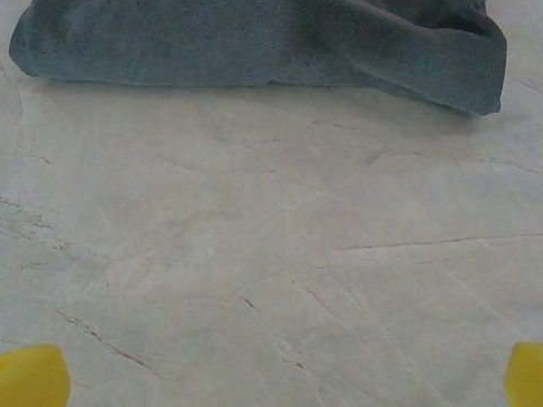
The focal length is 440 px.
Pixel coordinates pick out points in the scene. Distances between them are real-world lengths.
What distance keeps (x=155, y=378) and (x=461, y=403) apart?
97 millimetres

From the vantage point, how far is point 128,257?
169 millimetres

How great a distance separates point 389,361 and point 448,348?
0.83 inches

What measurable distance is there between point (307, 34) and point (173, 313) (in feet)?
0.440

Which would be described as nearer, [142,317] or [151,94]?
[142,317]

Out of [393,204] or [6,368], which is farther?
[393,204]

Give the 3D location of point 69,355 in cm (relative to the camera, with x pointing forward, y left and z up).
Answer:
(14.7, 6.7, -5.1)

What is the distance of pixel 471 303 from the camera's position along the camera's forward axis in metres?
0.155

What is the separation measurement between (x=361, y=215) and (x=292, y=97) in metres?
0.079

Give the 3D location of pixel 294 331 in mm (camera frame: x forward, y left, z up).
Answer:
(150, -8, -44)

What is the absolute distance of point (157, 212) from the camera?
0.596 ft

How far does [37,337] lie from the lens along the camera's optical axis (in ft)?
0.494

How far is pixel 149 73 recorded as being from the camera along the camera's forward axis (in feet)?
0.706

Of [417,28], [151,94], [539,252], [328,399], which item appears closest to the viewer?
[328,399]

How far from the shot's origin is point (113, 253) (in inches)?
6.70

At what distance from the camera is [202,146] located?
0.204 metres

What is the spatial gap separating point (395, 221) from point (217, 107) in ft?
0.343

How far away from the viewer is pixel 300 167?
196 mm

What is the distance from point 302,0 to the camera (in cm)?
19.2

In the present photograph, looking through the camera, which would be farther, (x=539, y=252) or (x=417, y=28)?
(x=417, y=28)

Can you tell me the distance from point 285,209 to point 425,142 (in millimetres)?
77

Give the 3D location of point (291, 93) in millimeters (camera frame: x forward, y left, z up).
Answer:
(227, -11, 57)

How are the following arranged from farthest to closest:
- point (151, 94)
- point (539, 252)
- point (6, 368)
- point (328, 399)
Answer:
point (151, 94) > point (539, 252) > point (328, 399) > point (6, 368)
